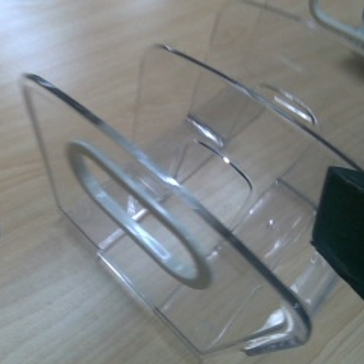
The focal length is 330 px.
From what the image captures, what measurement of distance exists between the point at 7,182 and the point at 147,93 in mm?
164

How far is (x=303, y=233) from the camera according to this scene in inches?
10.87

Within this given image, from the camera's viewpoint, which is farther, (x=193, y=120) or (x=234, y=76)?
(x=234, y=76)

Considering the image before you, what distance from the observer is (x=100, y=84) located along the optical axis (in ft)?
1.092

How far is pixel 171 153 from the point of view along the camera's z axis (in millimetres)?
300

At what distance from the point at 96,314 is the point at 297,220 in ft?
0.571

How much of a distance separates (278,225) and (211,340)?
0.349 feet

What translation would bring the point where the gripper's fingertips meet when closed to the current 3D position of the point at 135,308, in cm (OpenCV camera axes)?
(-2.1, 9.1, 11.4)

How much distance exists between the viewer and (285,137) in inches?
13.10

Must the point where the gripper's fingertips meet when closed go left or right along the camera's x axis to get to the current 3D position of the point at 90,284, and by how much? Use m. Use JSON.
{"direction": "left", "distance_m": 0.054}

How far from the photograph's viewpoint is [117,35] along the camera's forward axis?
382 mm

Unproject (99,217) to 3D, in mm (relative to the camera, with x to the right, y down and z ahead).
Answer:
(-65, 28, 253)

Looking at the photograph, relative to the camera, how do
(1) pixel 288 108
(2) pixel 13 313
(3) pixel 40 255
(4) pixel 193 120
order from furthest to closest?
1. (1) pixel 288 108
2. (4) pixel 193 120
3. (3) pixel 40 255
4. (2) pixel 13 313

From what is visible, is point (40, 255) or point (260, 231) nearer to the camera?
point (40, 255)

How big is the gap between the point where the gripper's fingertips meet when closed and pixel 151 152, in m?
0.191

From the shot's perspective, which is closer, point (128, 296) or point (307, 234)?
point (128, 296)

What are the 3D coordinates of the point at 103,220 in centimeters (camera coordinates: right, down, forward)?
(-6.1, 3.0, 25.2)

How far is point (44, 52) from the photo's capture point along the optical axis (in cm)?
34.7

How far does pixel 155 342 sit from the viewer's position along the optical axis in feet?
0.697

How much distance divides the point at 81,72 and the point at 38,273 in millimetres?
217

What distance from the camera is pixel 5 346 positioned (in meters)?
0.193

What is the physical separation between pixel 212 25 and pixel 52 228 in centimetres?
32.5

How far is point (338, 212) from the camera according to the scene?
92 mm

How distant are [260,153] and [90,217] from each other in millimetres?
166

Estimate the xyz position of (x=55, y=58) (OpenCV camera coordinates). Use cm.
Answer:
(-13.9, -13.6, 34.4)

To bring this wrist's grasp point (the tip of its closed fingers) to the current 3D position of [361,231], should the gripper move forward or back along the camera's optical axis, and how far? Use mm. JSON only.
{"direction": "back", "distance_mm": 22}

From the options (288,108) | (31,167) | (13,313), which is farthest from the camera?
(288,108)
